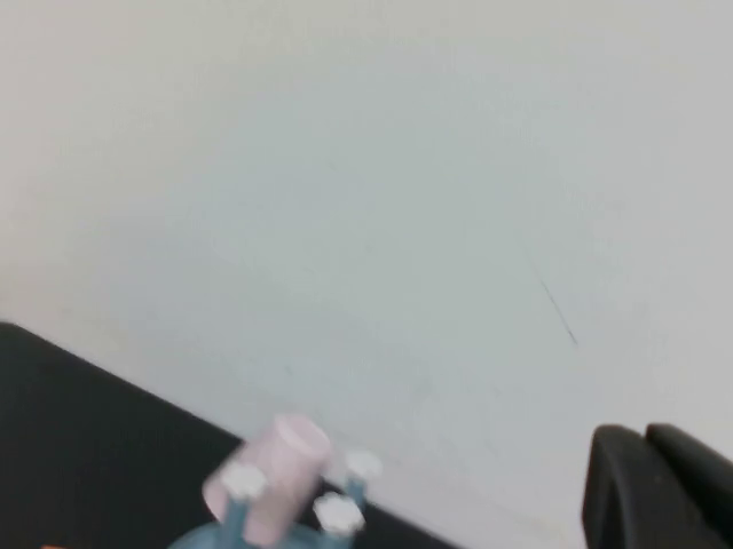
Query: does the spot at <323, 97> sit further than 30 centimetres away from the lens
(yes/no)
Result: yes
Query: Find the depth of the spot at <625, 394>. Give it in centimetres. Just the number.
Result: 52.9
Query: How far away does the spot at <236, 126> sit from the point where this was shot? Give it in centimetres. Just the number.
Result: 63.0
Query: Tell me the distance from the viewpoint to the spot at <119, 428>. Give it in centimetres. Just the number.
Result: 67.2
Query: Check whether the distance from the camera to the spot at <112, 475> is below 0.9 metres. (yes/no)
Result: yes
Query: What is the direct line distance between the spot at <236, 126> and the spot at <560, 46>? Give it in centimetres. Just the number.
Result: 29.3
